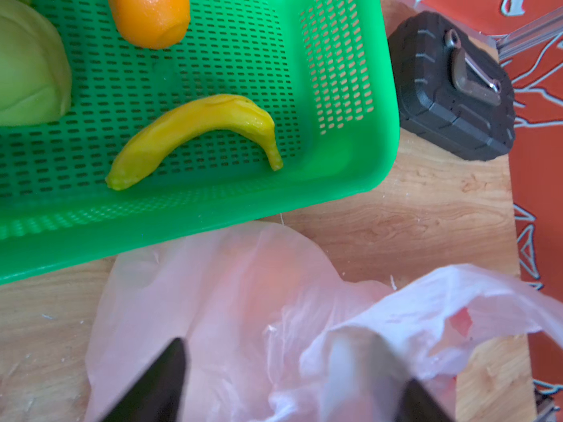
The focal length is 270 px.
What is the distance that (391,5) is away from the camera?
1.350ft

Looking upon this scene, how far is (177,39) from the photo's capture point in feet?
0.716

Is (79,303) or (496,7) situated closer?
(79,303)

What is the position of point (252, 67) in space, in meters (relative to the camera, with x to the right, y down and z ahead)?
(-0.032, -0.146, 0.285)

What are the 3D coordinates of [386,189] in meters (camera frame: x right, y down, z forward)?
(0.148, -0.029, 0.384)

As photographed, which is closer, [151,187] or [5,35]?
[5,35]

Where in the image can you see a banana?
(192, 129)

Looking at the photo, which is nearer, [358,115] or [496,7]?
[358,115]

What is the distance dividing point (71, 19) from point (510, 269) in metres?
0.747

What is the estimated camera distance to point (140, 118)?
0.231m

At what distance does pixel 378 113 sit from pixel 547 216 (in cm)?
58.2

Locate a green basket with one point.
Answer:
[134, 233]

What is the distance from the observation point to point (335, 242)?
33.6 centimetres

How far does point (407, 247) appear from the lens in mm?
400

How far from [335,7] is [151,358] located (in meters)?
0.353

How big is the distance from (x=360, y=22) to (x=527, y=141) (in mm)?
588

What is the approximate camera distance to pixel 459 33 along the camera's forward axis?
0.371 m

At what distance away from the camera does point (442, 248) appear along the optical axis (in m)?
0.440

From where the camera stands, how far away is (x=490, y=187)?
525 mm
